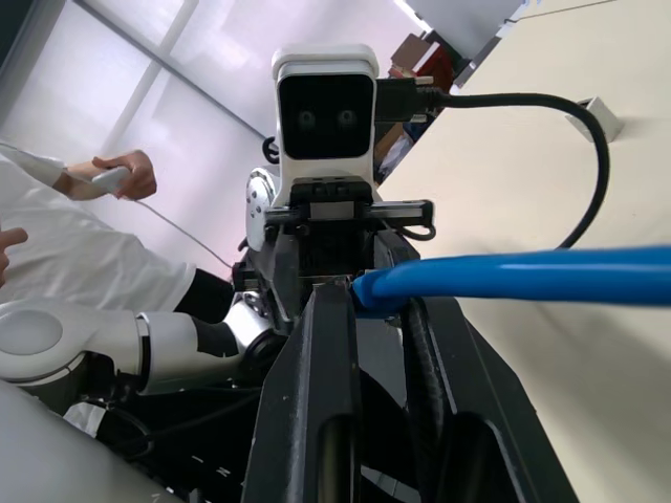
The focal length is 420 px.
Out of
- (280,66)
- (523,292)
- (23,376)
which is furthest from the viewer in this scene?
(23,376)

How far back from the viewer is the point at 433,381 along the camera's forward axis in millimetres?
66

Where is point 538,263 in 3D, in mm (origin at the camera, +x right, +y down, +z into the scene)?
(28, 2, 55)

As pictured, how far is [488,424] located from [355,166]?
153 millimetres

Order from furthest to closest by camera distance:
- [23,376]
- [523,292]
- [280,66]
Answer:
1. [23,376]
2. [280,66]
3. [523,292]

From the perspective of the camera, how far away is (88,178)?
3.020ft

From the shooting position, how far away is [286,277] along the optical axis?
162mm

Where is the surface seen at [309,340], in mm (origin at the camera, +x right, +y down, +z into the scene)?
(-3, 15, 71)

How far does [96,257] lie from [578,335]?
0.873 metres

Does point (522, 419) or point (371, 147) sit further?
point (371, 147)

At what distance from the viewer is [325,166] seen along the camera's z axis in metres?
0.192

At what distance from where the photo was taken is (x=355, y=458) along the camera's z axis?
2.38 inches

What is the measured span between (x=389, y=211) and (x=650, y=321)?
158mm

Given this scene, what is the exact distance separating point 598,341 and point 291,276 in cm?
19.5

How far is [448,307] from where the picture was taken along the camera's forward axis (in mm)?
75

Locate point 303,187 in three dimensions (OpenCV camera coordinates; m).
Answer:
(-0.013, -0.030, 0.197)

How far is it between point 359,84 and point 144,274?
0.832m

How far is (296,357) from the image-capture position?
2.76 inches

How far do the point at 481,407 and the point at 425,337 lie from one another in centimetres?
1.4

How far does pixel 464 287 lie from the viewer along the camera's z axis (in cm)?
6.3

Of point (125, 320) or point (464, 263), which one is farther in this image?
point (125, 320)

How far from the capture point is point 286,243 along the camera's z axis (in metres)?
0.184

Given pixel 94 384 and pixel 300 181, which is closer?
pixel 300 181
